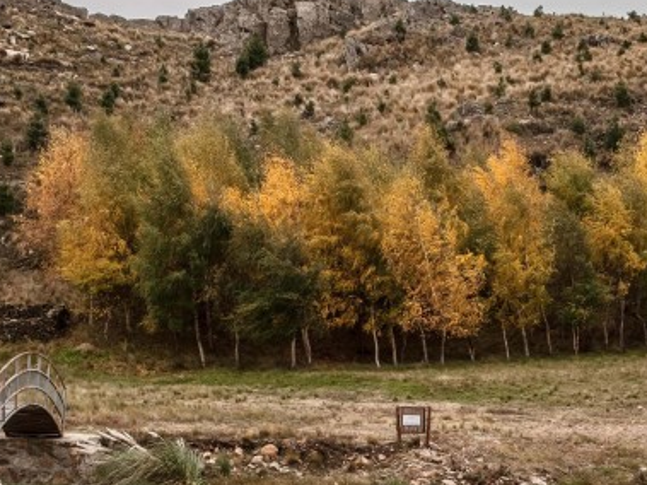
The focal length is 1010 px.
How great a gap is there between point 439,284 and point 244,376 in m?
11.5

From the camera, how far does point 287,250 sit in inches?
1959

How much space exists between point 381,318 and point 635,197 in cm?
1620

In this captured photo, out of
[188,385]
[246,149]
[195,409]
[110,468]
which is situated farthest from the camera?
[246,149]

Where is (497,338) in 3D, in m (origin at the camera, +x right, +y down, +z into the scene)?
(9.96, 5.51, 57.46)

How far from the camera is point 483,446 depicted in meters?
28.1

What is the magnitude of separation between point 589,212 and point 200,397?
29.4 metres

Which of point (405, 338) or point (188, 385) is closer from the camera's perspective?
point (188, 385)

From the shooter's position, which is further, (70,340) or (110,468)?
(70,340)

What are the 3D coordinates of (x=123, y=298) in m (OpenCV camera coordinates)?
(-10.76, 2.99, 54.61)

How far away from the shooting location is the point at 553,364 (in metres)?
50.1

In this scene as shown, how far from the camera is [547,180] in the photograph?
200 feet

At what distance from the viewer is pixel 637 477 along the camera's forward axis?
1020 inches

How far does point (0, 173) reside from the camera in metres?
74.2

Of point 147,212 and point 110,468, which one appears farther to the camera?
point 147,212

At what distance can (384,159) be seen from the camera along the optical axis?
61471mm

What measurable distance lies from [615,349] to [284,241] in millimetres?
20005

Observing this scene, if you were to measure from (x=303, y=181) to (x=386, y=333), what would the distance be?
31.6ft

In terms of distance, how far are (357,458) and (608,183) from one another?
36.2m

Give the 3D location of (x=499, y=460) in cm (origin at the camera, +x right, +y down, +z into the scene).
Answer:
(471, 583, 2697)

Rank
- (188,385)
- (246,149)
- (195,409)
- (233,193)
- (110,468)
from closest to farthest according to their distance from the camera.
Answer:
(110,468)
(195,409)
(188,385)
(233,193)
(246,149)

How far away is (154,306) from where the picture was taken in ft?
166

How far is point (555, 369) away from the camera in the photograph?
156 ft
